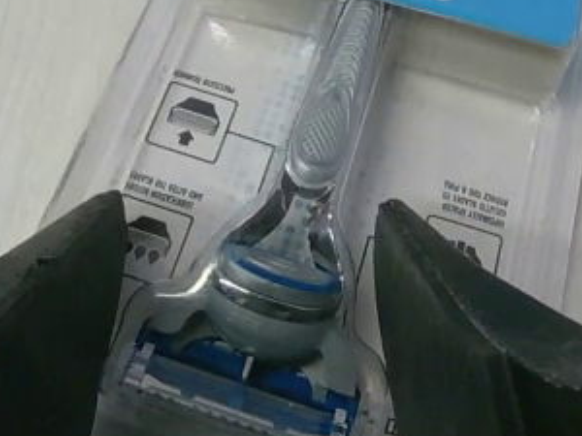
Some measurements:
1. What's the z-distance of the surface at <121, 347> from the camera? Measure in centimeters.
Roughly 14.0 centimeters.
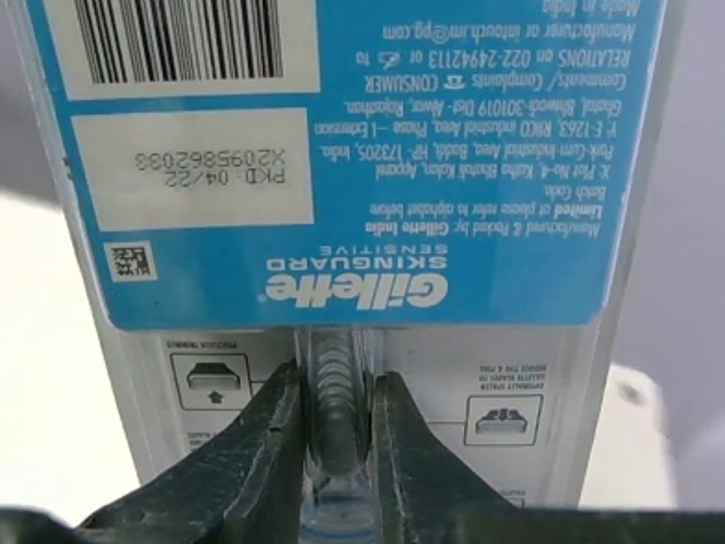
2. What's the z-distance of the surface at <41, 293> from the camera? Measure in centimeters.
Roughly 37.3 centimeters.
